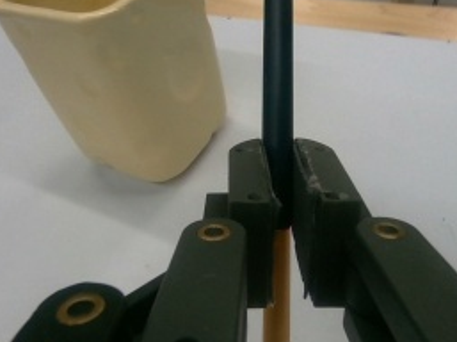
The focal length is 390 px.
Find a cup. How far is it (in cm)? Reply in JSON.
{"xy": [107, 29], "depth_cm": 16.3}
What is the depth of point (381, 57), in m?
0.307
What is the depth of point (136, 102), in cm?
19.1
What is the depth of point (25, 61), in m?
0.202
